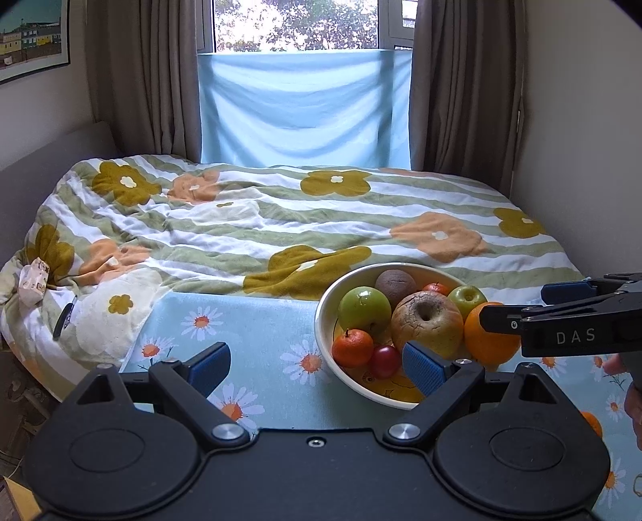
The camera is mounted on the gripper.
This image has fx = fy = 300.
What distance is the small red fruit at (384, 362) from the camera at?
26.2 cm.
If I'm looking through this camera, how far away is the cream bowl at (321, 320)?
29.7 cm.
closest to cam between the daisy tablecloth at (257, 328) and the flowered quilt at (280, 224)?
The daisy tablecloth.
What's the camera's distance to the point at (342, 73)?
122.6 cm.
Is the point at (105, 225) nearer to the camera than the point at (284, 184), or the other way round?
The point at (105, 225).
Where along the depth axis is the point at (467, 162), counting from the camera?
127.4 cm.
